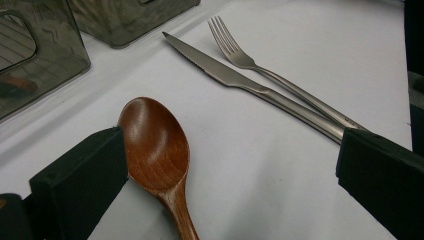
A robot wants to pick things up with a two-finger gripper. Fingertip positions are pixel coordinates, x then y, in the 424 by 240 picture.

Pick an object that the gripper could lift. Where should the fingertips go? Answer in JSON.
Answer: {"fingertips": [[203, 46], [237, 38]]}

